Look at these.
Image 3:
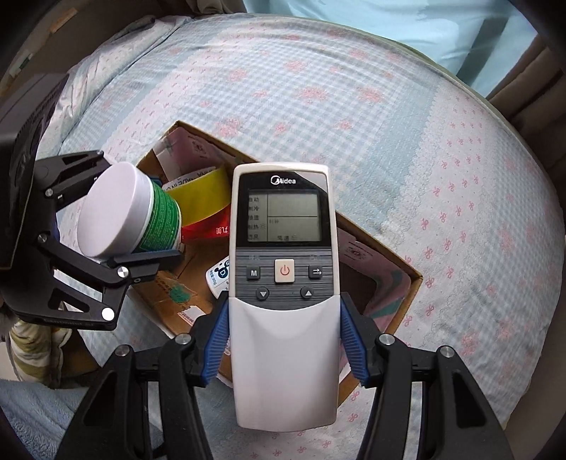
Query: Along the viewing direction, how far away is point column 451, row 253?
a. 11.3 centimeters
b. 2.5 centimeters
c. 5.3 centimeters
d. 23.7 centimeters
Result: d.
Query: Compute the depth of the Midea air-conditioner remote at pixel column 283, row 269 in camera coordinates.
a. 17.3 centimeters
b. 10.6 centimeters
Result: b.
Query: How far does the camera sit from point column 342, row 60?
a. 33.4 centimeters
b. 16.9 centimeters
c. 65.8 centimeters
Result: a.
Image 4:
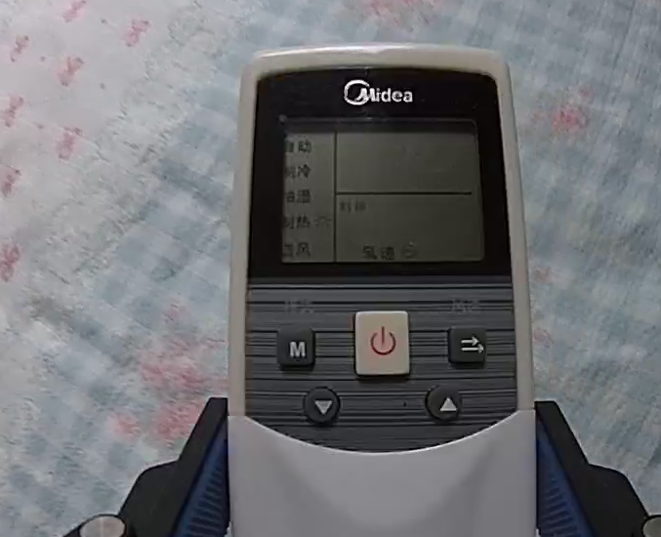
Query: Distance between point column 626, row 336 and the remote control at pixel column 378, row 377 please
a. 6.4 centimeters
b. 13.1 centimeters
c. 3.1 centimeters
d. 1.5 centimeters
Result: b.
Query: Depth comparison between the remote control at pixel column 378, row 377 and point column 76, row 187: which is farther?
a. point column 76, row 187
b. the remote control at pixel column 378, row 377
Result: a.
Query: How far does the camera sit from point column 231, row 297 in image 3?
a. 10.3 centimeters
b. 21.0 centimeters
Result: a.
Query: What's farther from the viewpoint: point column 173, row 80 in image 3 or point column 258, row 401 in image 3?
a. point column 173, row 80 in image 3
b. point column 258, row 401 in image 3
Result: a.
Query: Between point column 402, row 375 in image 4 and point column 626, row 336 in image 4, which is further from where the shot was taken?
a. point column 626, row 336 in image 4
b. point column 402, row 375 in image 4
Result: a.
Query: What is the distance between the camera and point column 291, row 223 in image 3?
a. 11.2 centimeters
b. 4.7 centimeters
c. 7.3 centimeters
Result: a.
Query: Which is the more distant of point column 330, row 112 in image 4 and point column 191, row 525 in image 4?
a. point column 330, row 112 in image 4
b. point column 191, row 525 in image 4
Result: a.
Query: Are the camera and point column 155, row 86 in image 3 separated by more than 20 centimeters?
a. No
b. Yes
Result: b.
